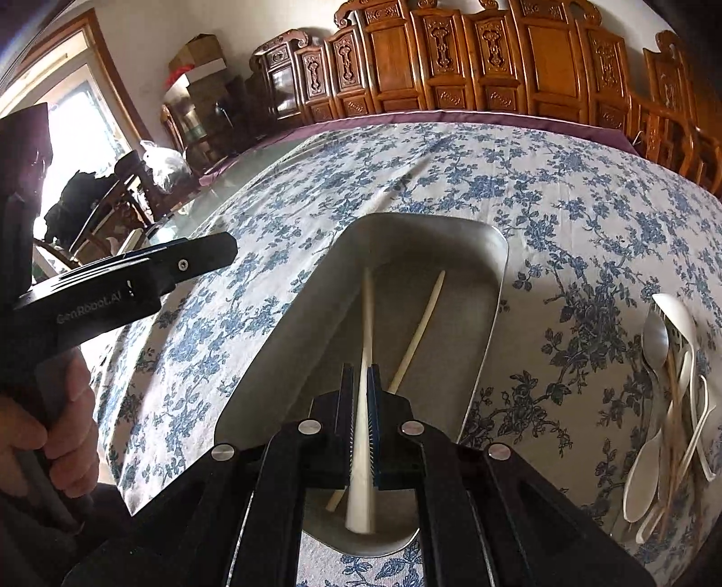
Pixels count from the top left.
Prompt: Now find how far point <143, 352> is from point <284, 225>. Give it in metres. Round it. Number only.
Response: 0.26

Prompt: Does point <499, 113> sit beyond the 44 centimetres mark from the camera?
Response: Yes

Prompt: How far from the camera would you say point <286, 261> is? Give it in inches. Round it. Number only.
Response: 12

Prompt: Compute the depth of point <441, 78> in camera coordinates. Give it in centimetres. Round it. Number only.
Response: 84

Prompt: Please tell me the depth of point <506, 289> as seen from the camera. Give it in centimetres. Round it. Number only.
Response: 20

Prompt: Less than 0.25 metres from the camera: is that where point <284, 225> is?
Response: No

